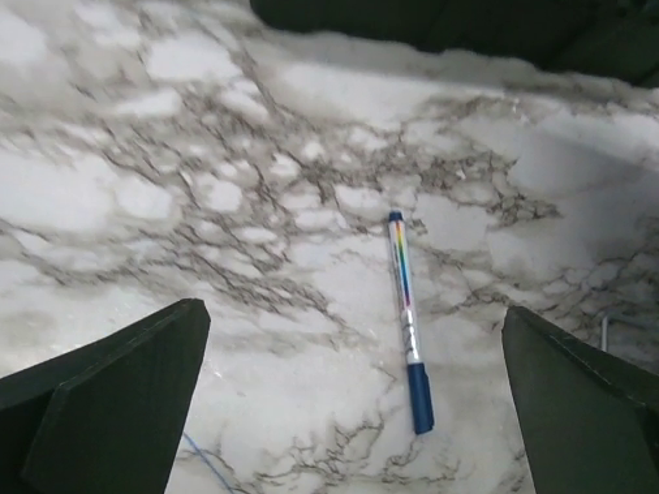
Query: Please report the left/right offset of the black toolbox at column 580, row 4 from the gripper. Answer in m. Number only. Count right as positive.
Result: 0.144
Query: The marker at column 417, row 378: still ahead of the fingertips after they advance 0.04 m in the direction they face?
Result: Yes
Query: Measured only along the gripper's pointing direction, how far away from the fingertips is the black toolbox (m)? Number only.
Result: 0.257
Query: how much to nudge the hand left or right for the marker
Answer in m. Number only. Use signs: + is right.
Result: 0.035
